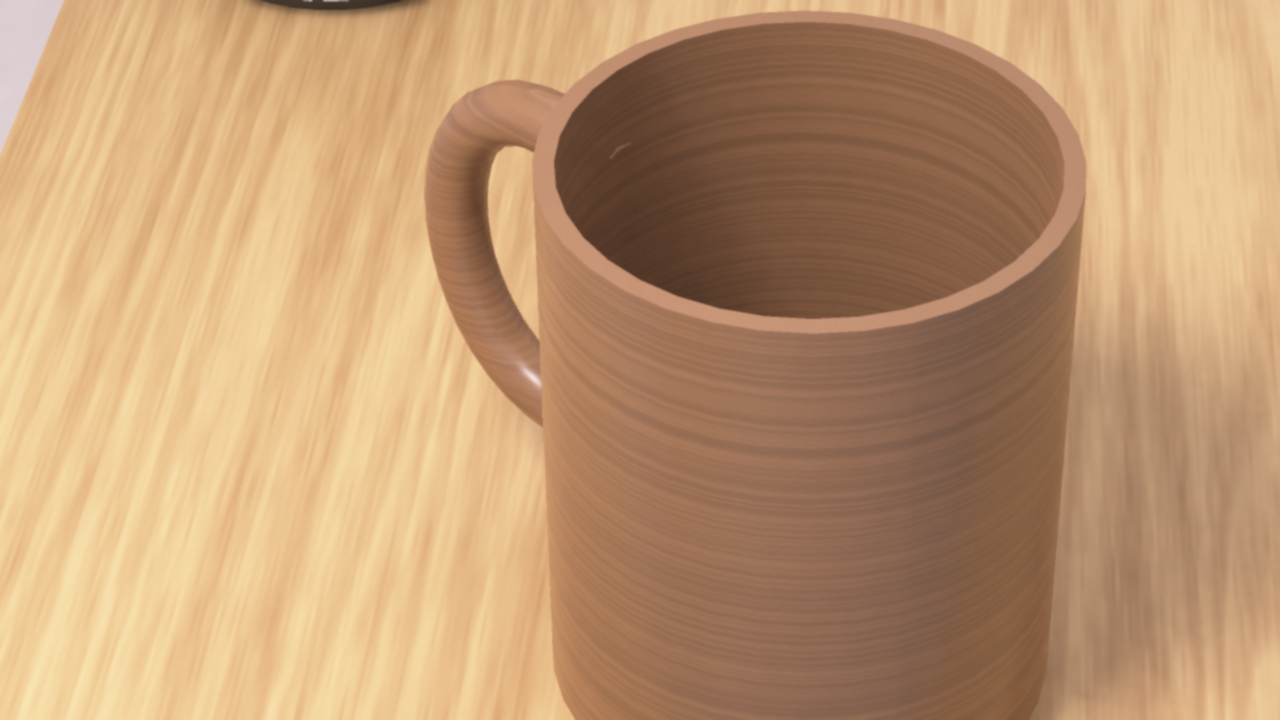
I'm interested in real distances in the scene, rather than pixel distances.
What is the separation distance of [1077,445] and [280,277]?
143 mm

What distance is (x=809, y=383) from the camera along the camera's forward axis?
0.45 m

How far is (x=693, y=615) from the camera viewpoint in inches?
18.91

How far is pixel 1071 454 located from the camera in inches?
22.21

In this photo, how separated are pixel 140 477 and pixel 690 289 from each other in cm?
10.1

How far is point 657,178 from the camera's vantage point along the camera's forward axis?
51.0 cm

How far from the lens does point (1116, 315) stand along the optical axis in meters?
0.59

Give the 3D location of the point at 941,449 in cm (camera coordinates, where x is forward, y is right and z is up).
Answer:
(46.1, 4.0, -1.2)

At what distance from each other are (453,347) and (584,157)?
0.10m

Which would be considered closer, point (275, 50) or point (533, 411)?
point (533, 411)

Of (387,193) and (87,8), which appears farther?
(87,8)

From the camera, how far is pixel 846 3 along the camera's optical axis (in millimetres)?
671

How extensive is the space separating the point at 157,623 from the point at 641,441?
10.7cm

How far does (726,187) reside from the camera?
51.7 centimetres

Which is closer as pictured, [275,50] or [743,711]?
[743,711]

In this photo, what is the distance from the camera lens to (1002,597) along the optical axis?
48.9 cm

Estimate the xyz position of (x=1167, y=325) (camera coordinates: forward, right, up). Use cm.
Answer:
(59.0, 9.0, 0.6)
